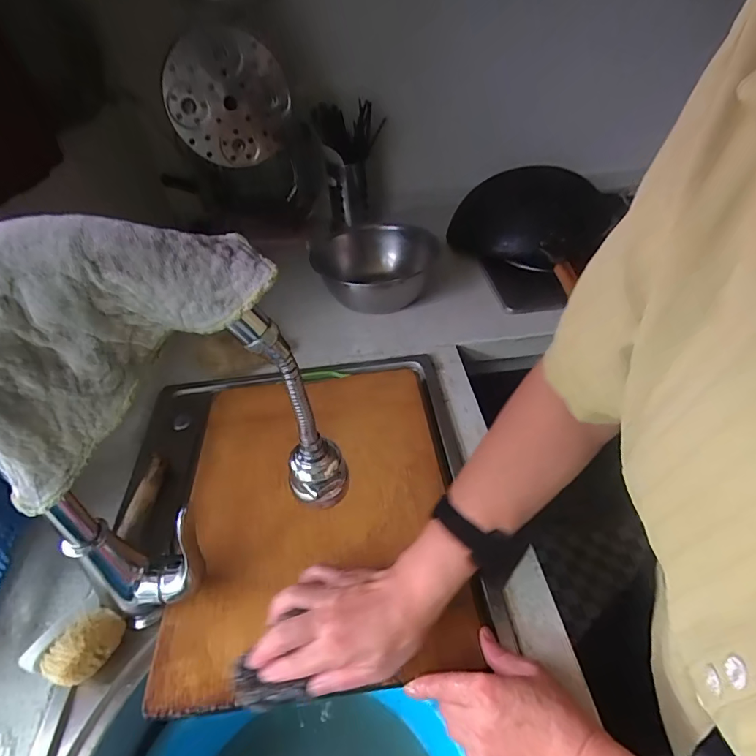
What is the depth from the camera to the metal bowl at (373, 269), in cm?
82.4
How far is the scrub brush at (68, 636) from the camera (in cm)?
40.6
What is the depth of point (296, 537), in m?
0.514
